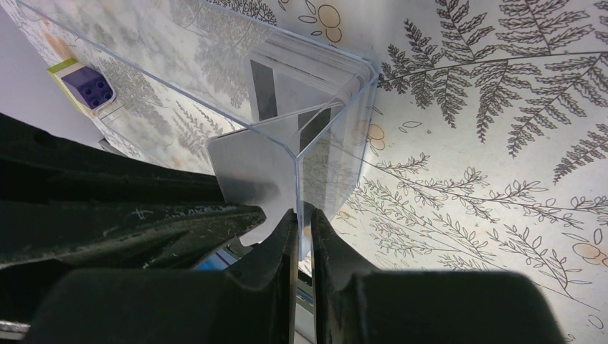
the purple-and-green toy brick_width (inches) = 1.7
the purple-and-green toy brick depth (inches) = 14.1
